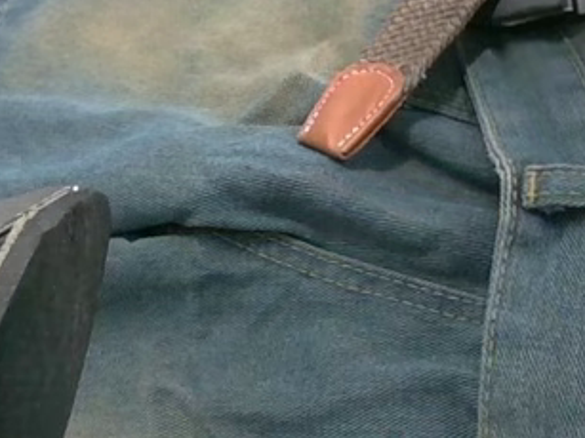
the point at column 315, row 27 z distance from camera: 0.28 meters
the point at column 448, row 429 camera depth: 0.19 meters
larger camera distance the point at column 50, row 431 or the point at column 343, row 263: the point at column 343, row 263
